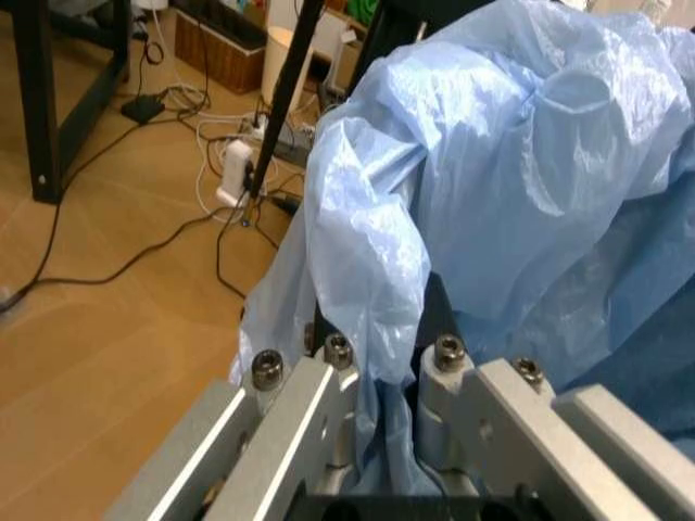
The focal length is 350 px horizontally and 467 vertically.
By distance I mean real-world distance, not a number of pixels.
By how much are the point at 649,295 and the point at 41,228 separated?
3.936ft

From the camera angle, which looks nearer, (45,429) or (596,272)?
(596,272)

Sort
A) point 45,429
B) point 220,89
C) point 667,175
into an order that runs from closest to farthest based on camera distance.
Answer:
point 667,175 → point 45,429 → point 220,89

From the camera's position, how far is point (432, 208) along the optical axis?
4.77 inches

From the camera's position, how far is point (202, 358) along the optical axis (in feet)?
2.84

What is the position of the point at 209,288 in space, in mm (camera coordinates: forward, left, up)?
(1004, 393, -55)

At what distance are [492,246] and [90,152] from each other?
138.6 cm

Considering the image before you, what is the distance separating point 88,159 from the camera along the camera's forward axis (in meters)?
1.13

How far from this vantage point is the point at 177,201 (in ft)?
3.84

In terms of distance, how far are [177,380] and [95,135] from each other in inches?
32.36

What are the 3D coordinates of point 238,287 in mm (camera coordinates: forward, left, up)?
(1050, 322, -55)

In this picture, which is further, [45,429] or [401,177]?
[45,429]

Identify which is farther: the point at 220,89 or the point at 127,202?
the point at 220,89

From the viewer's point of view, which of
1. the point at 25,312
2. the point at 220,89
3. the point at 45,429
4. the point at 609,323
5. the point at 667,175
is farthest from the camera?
the point at 220,89

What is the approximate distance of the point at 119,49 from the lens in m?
1.42

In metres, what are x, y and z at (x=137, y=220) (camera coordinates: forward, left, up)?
(1.052, 0.630, 0.094)

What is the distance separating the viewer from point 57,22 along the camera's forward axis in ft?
4.51

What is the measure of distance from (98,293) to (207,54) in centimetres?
125.2

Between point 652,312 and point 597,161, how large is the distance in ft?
0.23

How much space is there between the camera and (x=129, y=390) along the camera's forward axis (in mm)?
757

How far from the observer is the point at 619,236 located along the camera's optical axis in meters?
0.15

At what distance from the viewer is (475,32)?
0.419 feet

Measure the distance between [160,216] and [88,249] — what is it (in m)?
0.21
